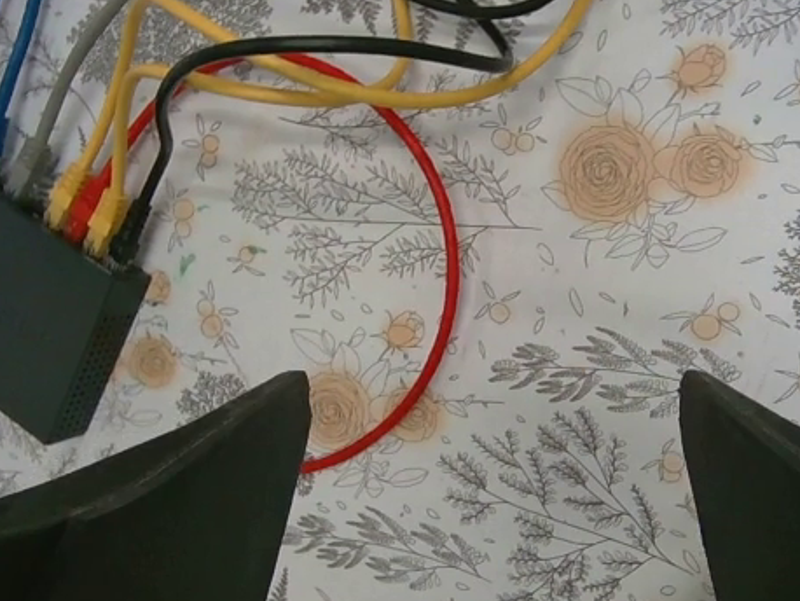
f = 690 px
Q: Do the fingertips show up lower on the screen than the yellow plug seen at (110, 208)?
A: yes
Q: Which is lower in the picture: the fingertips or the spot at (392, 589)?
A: the spot at (392, 589)
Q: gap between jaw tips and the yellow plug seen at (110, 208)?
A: about 10.8 in
